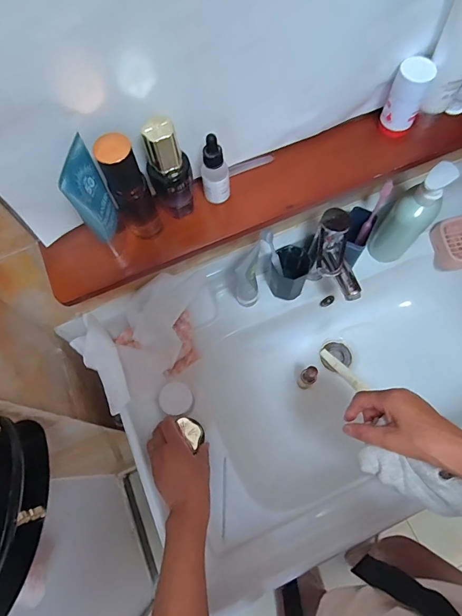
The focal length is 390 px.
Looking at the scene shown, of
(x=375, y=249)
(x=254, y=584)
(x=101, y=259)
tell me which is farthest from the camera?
(x=375, y=249)

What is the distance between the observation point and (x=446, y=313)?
0.737m

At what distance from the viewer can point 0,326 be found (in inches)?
18.52

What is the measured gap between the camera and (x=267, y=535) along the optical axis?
55.4cm

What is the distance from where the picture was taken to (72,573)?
756 millimetres

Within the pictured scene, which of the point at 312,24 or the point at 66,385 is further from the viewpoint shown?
the point at 66,385

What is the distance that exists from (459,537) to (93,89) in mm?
1474

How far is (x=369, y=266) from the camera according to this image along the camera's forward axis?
0.744m

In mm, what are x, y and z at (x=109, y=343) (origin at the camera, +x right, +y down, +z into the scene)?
(-180, 52, 580)

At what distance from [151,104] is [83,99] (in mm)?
61

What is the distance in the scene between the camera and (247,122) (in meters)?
0.416

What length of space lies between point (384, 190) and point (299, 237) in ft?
0.485

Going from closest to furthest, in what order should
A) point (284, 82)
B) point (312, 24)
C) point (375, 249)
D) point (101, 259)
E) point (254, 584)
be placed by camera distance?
point (312, 24), point (284, 82), point (101, 259), point (254, 584), point (375, 249)

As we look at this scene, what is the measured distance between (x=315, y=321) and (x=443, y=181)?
1.154 feet

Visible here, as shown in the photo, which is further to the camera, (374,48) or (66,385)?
(66,385)

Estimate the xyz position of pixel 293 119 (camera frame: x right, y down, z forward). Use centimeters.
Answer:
(6.8, -20.5, 42.5)

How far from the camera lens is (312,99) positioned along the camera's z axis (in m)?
0.410

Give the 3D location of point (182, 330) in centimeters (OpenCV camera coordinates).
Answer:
(-7.9, 3.7, 64.1)

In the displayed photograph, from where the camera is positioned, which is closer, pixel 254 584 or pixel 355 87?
pixel 355 87

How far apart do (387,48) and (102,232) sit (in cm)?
33.1

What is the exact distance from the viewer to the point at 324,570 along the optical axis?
1.137 meters

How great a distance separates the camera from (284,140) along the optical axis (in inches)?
17.38

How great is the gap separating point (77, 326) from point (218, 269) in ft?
0.858
